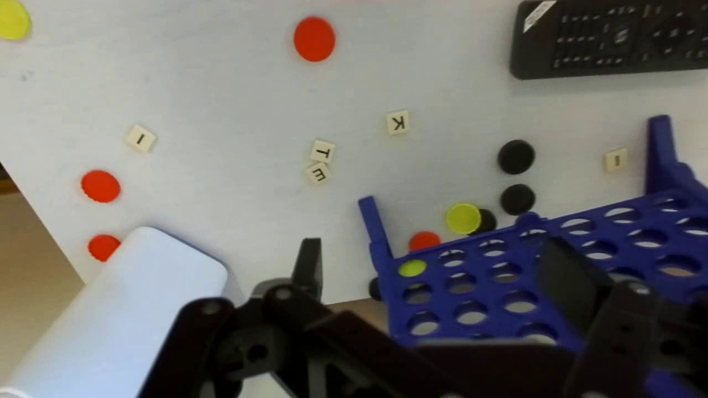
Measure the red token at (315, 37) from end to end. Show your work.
Physical size ≈ 3.3 cm
Edges: (299, 54), (329, 24)
Size in the image = sqrt((329 - 299)^2 + (54 - 24)^2) = 42 px
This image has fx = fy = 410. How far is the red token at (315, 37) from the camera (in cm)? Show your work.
Depth = focal length * physical size / size in the image = 410 * 3.3 / 42 = 32.2 cm
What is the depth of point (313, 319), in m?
0.098
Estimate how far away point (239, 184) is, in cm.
38.7
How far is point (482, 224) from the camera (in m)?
0.407
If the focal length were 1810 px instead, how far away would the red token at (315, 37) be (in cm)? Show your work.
Depth = focal length * physical size / size in the image = 1810 * 3.3 / 42 = 142.2 cm
